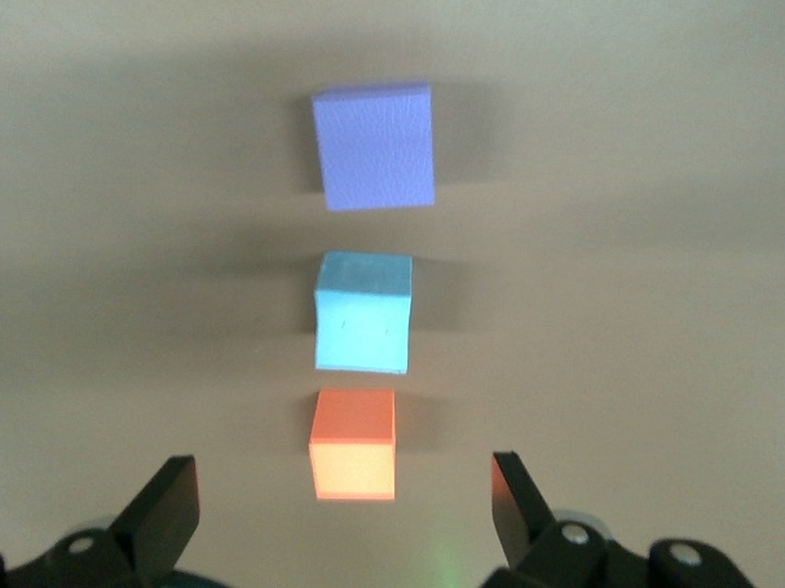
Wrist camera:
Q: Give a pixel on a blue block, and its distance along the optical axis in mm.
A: (x=364, y=312), 317 millimetres
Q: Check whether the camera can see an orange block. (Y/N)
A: Y.
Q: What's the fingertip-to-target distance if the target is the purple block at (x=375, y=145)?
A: 166 millimetres.
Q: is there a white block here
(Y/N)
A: N.
